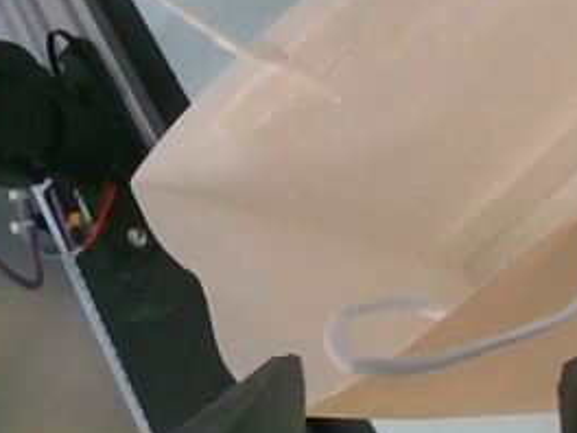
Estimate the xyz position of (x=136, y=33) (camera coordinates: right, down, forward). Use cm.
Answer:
(-11.9, -14.7, 73.4)

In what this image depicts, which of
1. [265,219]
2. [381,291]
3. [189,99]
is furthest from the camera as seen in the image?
[189,99]

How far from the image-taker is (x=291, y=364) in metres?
0.142

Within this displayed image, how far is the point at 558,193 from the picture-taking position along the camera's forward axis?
1.626ft

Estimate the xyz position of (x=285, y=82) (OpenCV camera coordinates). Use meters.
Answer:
(0.000, -0.047, 0.311)

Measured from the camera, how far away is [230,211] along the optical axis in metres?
0.344

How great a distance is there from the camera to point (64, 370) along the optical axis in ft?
2.366

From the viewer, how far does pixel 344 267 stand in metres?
0.384

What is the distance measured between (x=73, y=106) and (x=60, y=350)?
200 millimetres

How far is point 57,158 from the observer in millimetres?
651

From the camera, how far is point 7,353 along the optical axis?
2.514 ft

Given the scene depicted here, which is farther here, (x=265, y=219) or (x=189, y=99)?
(x=189, y=99)

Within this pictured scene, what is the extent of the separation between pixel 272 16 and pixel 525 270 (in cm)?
44.2

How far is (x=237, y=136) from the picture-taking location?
0.323m

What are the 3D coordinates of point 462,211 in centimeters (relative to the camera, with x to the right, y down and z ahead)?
(9.5, -0.3, 46.1)

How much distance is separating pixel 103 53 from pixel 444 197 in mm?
397

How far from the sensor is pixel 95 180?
693 millimetres

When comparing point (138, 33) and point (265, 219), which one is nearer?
point (265, 219)

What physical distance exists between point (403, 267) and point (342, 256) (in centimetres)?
7.1

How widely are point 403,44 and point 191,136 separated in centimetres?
8.5

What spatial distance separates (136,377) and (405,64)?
1.363 feet

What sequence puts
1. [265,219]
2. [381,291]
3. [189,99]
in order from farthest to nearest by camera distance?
[189,99] > [381,291] > [265,219]
